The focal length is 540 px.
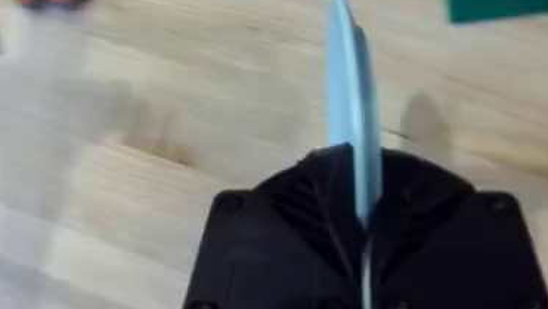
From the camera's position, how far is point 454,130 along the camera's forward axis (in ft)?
1.552

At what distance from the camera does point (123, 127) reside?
55.4 cm

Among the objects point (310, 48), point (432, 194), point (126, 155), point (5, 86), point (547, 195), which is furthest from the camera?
point (5, 86)

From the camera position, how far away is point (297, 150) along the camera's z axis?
0.508 meters

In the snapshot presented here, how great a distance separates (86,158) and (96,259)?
0.096 meters

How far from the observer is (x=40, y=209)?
56.6cm

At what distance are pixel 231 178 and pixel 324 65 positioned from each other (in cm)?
13.7

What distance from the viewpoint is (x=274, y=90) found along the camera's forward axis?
51.9 centimetres

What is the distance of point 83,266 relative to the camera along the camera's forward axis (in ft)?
1.801

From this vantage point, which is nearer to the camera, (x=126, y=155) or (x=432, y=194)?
(x=432, y=194)

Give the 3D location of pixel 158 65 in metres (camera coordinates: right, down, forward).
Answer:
(-0.111, -0.088, 0.552)

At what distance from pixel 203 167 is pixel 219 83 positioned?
3.24 inches

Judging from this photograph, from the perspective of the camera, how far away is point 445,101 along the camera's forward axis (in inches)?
18.79

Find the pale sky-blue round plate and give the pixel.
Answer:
(355, 105)

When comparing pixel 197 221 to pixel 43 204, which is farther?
pixel 43 204

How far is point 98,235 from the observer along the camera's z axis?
54.8 cm

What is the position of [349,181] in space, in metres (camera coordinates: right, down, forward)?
(0.023, 0.008, 0.162)

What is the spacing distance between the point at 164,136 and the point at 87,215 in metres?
0.103
